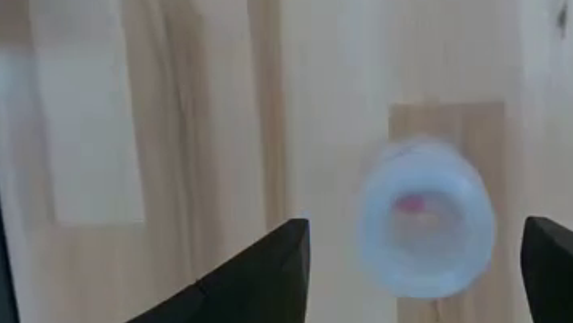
Where along the depth axis is the point at (557, 12), counting from the camera in inches? Leave out the unit. 5.8
Where along the depth axis is the point at (516, 100), counting from the camera in inches? Leave out the unit. 6.1
Where along the depth axis is the point at (134, 163), counting from the camera in inches? Leave out the unit. 7.4
Where along the depth axis is the point at (345, 47), counting from the camera in inches? Leave out the unit. 6.5
Where along the depth axis is the point at (329, 130), counting from the camera in inches? Leave out the unit. 6.7
